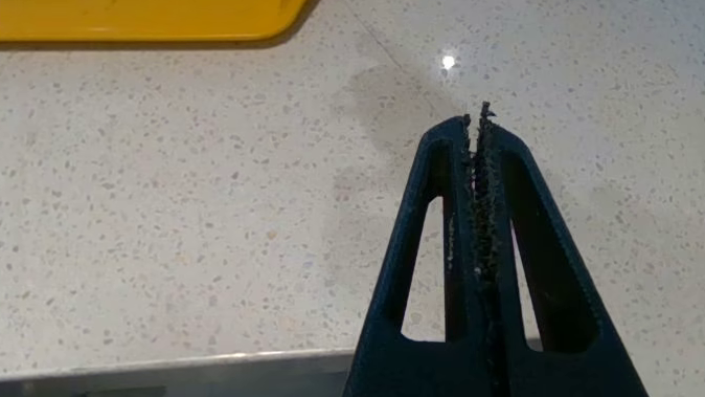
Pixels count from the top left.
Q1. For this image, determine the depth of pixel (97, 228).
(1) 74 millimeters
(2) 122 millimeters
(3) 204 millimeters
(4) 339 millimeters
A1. 4

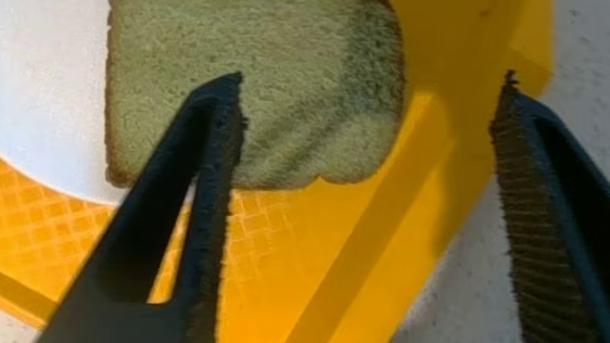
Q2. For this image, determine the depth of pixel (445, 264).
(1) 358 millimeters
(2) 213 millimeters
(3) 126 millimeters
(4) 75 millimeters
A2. 1

